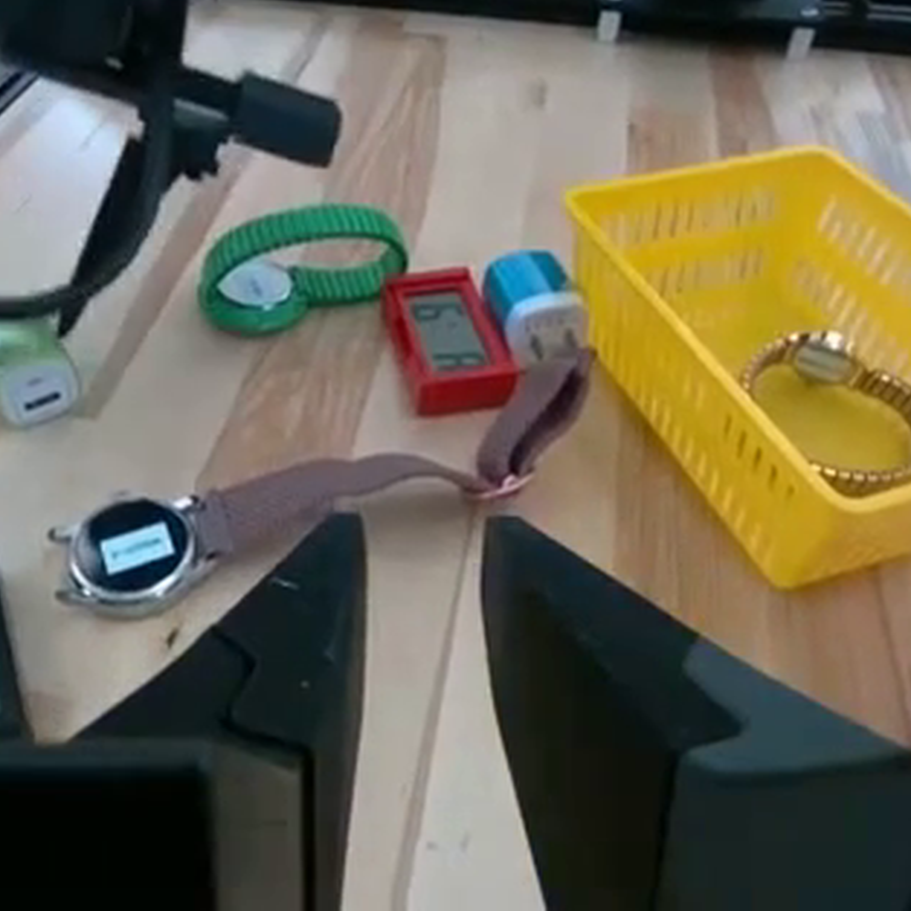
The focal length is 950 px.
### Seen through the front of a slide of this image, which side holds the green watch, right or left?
left

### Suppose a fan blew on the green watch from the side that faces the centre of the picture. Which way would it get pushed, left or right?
left

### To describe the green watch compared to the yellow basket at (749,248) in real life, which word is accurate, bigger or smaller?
smaller

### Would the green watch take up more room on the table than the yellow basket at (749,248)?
no

